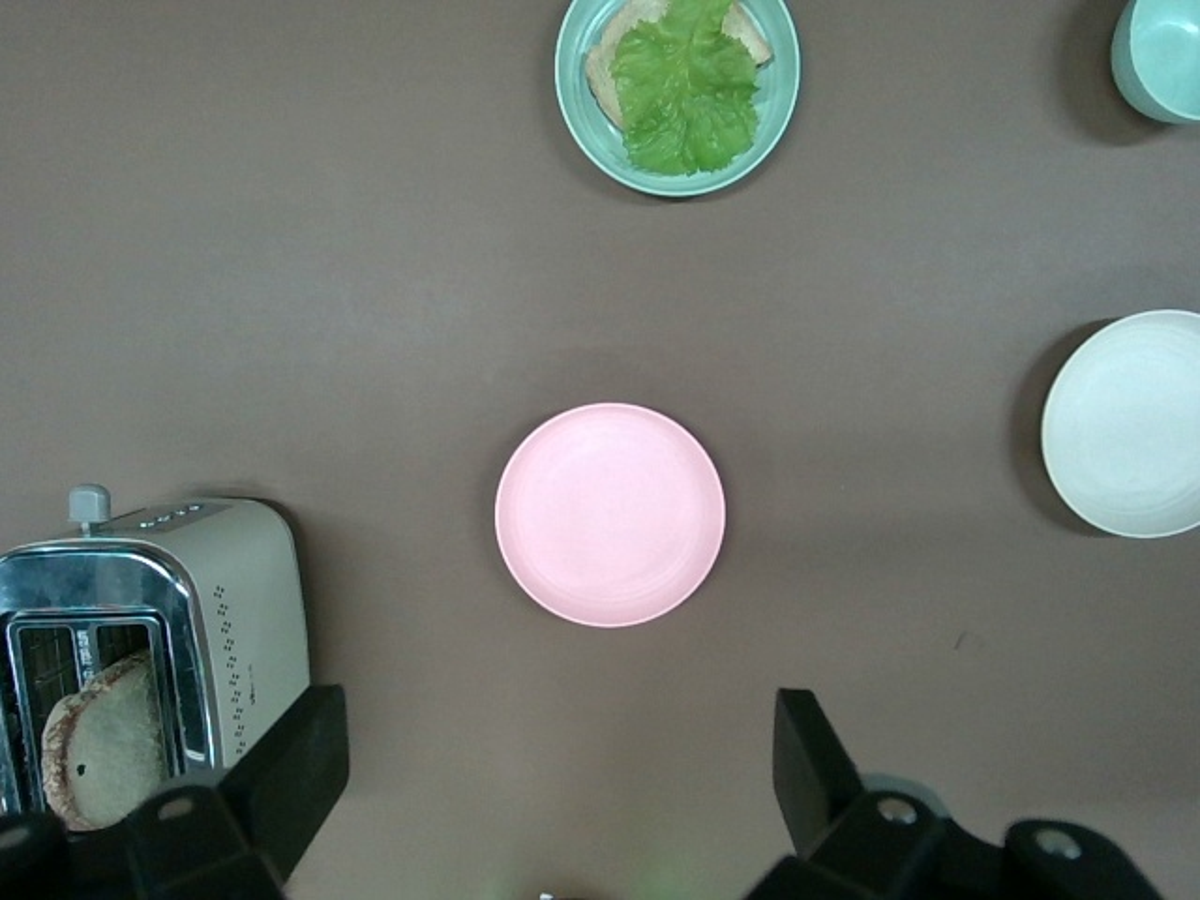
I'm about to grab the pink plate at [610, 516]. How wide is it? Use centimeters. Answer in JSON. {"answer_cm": 20.1}
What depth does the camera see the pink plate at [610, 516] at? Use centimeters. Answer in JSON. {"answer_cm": 64.8}
